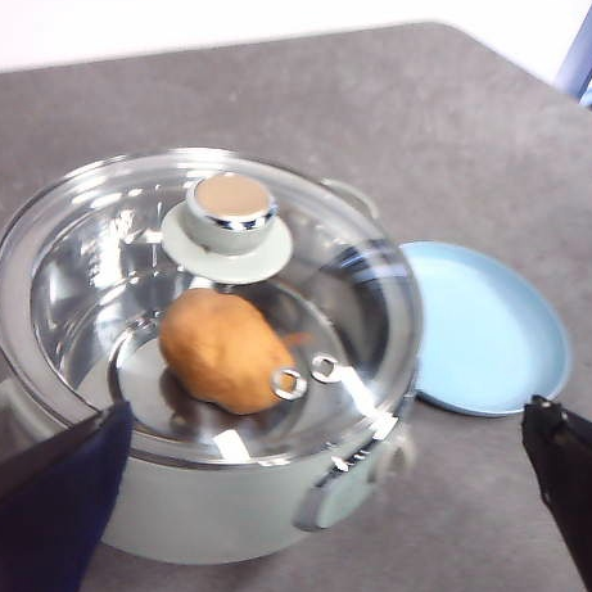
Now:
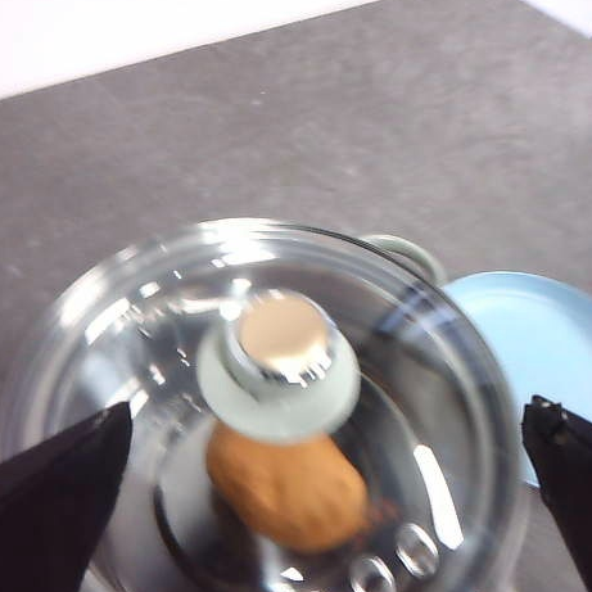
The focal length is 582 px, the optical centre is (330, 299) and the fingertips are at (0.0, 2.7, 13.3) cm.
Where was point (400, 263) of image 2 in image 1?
[338, 195]
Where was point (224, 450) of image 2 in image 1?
[177, 321]
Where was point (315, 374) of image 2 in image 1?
[255, 223]
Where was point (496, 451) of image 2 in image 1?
[405, 330]
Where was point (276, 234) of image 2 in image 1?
[239, 165]
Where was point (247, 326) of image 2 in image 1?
[204, 191]
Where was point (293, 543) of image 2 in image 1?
[230, 400]
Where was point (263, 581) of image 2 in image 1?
[200, 439]
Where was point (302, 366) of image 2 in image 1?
[245, 219]
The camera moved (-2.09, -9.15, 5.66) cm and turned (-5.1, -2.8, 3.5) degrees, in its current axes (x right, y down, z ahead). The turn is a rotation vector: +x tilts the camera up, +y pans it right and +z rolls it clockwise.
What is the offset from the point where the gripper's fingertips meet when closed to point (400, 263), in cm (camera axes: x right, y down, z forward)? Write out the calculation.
Same point in image 1: (338, 195)
Lens distortion: small
Corrected for the turn = (338, 195) rotated by (5.1, 2.8, -3.5) degrees = (359, 139)
Parallax in y = 139 - 263 = -124 px
Pixels from centre = 139 - 299 = -160 px
Depth = (focal length · move down - pixels from centre · move ahead) / parallax = (582 · (-9.15) - (-160) · 5.66) / (-124) = (-5325.3 - (-905.6)) / (-124) = -4419.7 / (-124) = 35.6 cm
Right of the camera = (x - centre x) · depth / focal length = (400 - 330) · 35.6 / 582 = 4.3 cm
Down from the camera = (y - centre y) · depth / focal length = (263 - 299) · 35.6 / 582 = -2.2 cm
From the fingertips = (right, down, depth) - fingertips = (4.3, -2.2, 35.6) - (0.0, 2.7, 13.3) = (4.3, -4.9, 22.3) cm
Between the fingers? no
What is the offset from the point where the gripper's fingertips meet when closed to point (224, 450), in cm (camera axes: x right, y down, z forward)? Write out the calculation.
Same point in image 1: (177, 321)
Lens distortion: small
Corrected for the turn = (177, 321) rotated by (5.1, 2.8, -3.5) degrees = (207, 278)
Parallax in y = 278 - 450 = -172 px
Pixels from centre = 278 - 299 = -21 px
Depth = (focal length · move down - pixels from centre · move ahead) / parallax = (582 · (-9.15) - (-21) · 5.66) / (-172) = (-5325.3 - (-118.86)) / (-172) = -5206.44 / (-172) = 30.3 cm
Right of the camera = (x - centre x) · depth / focal length = (224 - 330) · 30.3 / 582 = -5.5 cm
Down from the camera = (y - centre y) · depth / focal length = (450 - 299) · 30.3 / 582 = 7.9 cm
From the fingertips = (right, down, depth) - fingertips = (-5.5, 7.9, 30.3) - (0.0, 2.7, 13.3) = (-5.5, 5.2, 17.0) cm
Between the fingers? no
